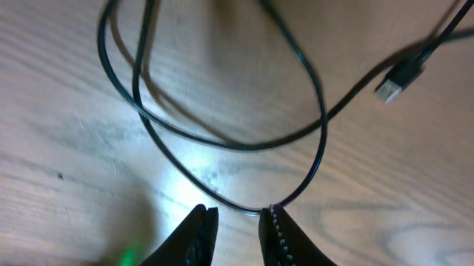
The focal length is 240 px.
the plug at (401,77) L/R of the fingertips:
right
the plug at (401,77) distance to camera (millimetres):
180
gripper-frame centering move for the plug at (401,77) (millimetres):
right by 123, up by 31
